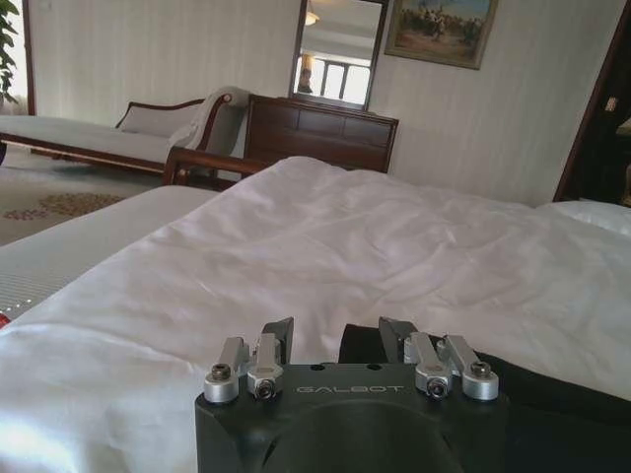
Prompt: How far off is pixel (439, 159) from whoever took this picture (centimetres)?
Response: The depth is 347.4 centimetres.

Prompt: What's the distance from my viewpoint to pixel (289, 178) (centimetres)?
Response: Close to 110.3 centimetres.

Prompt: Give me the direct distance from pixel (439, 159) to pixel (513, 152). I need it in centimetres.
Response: Estimated: 64.0 centimetres.

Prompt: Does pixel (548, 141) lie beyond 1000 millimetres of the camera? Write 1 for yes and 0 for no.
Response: 1

